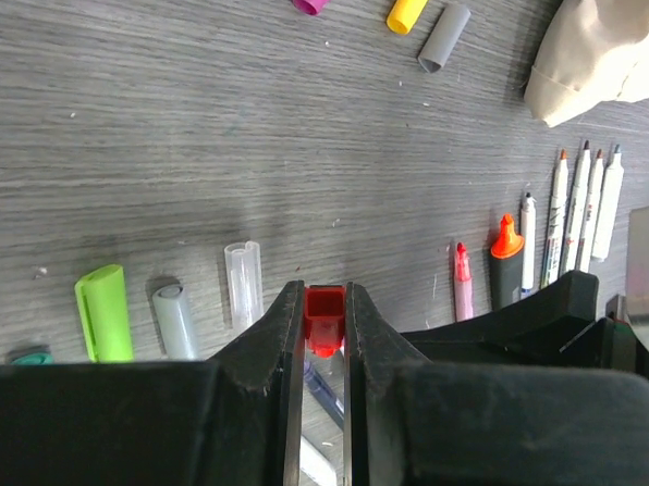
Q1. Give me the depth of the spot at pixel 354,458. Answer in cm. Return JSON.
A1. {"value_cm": 7.0}

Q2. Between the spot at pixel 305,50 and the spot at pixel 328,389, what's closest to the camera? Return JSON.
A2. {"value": "spot at pixel 305,50"}

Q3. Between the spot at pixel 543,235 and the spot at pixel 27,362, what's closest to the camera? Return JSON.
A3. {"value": "spot at pixel 27,362"}

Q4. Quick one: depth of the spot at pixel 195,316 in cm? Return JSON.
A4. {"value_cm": 17.2}

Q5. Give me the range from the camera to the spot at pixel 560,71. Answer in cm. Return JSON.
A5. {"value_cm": 23.1}

